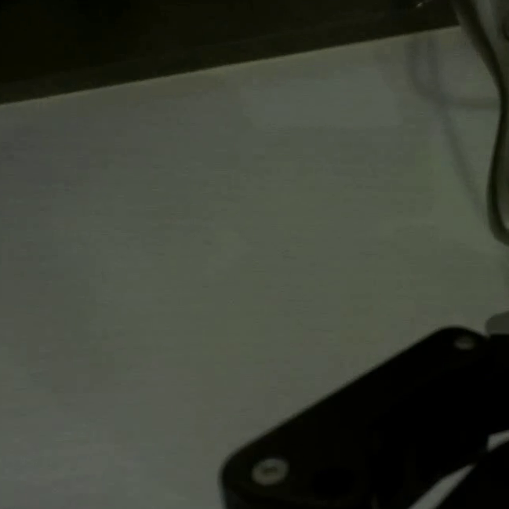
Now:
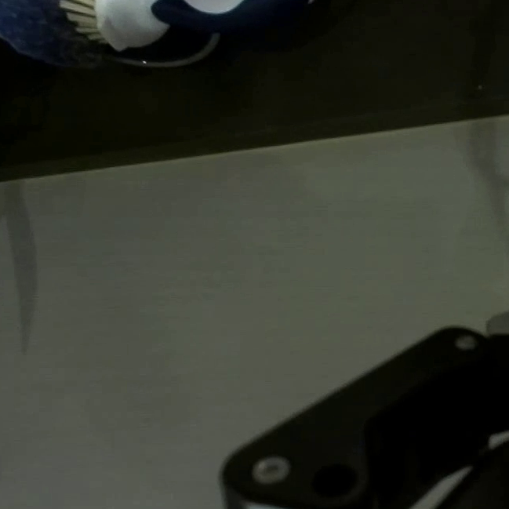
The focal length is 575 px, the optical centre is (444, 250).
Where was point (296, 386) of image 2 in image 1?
[223, 336]
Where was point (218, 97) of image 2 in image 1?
[107, 19]
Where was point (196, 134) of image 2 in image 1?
[87, 64]
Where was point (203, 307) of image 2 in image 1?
[116, 257]
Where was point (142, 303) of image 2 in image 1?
[48, 257]
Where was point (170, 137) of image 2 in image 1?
[58, 68]
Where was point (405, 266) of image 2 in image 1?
[330, 202]
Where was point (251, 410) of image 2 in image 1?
[178, 364]
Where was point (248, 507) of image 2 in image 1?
on the gripper
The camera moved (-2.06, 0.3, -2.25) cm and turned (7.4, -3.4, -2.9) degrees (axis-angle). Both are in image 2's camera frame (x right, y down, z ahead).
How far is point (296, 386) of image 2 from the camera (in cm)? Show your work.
In image 1: (223, 336)
Lens distortion: small
Corrected for the turn = (223, 336) rotated by (-7.4, 3.4, 2.9) degrees = (250, 400)
Shift in x = 250 - 296 = -46 px
Pixels from centre = 250 - 444 = -194 px
Depth = (focal length * move right - pixels from centre * move ahead) / shift = (575 * (-2.06) - (-194) * (-2.25)) / (-46) = (-1184.5 - 436.5) / (-46) = -1621 / (-46) = 35.2 cm
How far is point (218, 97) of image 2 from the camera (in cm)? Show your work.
In image 1: (107, 19)
Lens distortion: small
Corrected for the turn = (107, 19) rotated by (-7.4, 3.4, 2.9) degrees = (174, 93)
Shift in x = 174 - 218 = -44 px
Pixels from centre = 174 - 444 = -270 px
Depth = (focal length * move right - pixels from centre * move ahead) / shift = (575 * (-2.06) - (-270) * (-2.25)) / (-44) = (-1184.5 - 607.5) / (-44) = -1792 / (-44) = 40.7 cm
